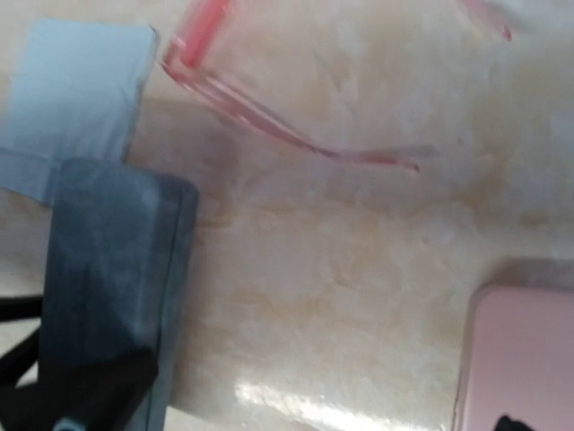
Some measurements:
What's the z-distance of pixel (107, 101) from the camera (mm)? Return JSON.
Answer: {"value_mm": 302}
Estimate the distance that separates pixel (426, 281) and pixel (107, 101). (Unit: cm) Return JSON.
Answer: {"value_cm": 23.8}
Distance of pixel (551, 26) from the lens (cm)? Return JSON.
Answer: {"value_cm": 21.9}
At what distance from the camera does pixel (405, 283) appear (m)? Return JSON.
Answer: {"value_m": 0.239}
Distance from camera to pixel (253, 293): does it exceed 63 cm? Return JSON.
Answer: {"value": false}
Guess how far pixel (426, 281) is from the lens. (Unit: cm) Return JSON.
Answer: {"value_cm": 23.5}
